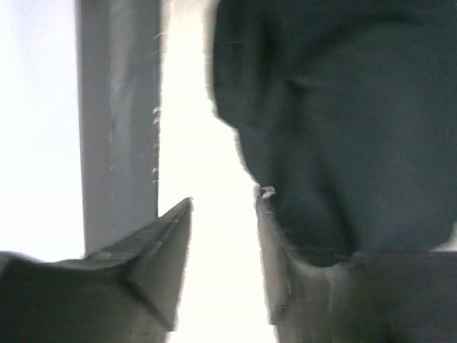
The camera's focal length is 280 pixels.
the black cloth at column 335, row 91 left/right of gripper	Right.
the black cloth forward separation from fingertips along the tool axis	7.6 centimetres.
